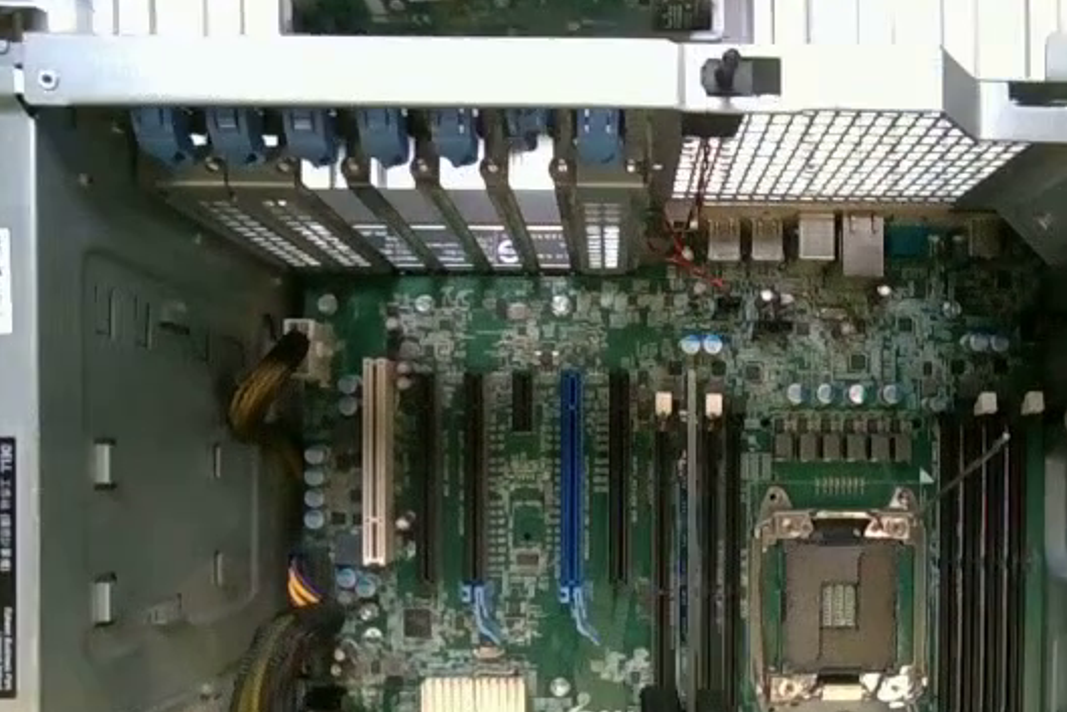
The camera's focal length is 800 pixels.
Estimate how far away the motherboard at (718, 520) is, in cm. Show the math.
True size ≈ 32.0 cm
Edges: (303, 530), (1039, 514)
Size in the image = √((1039 − 303)² + (530 − 514)²) = 736 px
Depth = focal length × true size ÷ size in the image = 800 × 32.0 ÷ 736 = 34.8 cm
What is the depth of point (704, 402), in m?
0.34
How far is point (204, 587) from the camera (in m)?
0.28
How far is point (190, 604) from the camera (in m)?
0.27
